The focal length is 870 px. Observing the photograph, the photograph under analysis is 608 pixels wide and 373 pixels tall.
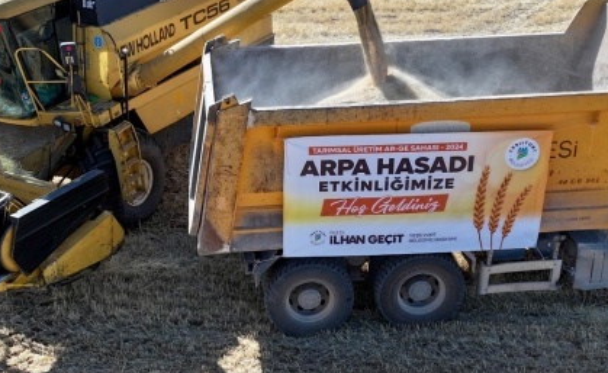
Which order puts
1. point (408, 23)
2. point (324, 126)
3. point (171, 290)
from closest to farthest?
point (324, 126)
point (171, 290)
point (408, 23)

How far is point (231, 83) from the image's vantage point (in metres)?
7.57

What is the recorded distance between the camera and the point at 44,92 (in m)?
7.89

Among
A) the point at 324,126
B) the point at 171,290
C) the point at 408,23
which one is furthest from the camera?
the point at 408,23

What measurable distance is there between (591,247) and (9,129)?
541 centimetres

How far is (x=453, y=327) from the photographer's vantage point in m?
6.88

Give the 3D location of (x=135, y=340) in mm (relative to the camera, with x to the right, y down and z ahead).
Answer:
(-1314, 1200, 6713)

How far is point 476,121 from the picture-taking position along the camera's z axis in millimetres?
6197

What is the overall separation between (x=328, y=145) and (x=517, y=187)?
146cm

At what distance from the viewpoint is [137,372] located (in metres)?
6.32

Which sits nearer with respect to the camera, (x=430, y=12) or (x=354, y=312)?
(x=354, y=312)

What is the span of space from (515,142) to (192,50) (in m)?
3.48

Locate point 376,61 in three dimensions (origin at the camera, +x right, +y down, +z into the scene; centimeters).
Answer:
(64, -110, 767)

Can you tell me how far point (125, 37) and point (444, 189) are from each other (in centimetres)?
360

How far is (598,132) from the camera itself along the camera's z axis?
639 cm

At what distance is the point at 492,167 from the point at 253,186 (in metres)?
1.74

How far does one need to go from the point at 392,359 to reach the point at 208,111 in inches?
90.2

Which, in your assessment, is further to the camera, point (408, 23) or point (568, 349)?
point (408, 23)

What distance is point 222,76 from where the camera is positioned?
7520 mm

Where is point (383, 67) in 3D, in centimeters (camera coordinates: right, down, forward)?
(70, -104, 764)

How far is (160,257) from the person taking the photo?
792cm

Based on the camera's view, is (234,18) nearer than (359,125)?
No

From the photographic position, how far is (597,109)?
6.21 meters
